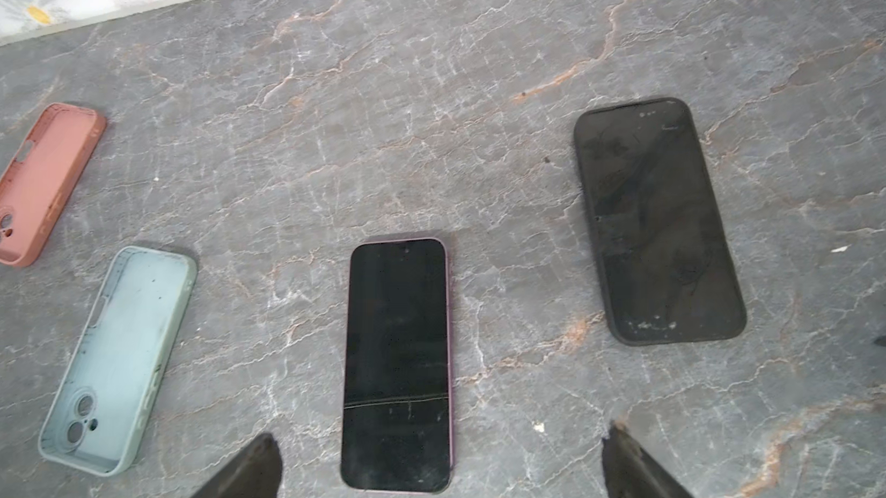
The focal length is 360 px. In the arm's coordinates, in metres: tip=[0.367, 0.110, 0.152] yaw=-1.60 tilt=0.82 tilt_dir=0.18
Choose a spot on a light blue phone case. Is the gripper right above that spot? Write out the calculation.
Light blue phone case: pixel (94, 426)
Going straight down, the gripper lands at: (484, 411)
Error right in the picture ≈ -0.287 m
Error up in the picture ≈ -0.011 m
Picture right, in the arm's axes = (cos(yaw), sin(yaw)) = (cos(-1.60), sin(-1.60)) = (-0.029, -1.000)
Picture up, in the arm's axes = (-sin(yaw), cos(yaw)) = (1.000, -0.029)
Move = error right × picture right + error up × picture up = -0.287 × (-0.029, -1.000) + (-0.011) × (1.000, -0.029) = (-0.003, 0.287) m
Target = tip + move = (0.367, 0.110) + (-0.003, 0.287) = (0.364, 0.397) m
Length of the move = √((-0.003)² + 0.287²) = 0.287 m
Lined up (within 0.02 m)? 0.287 ≥ 0.02, so no
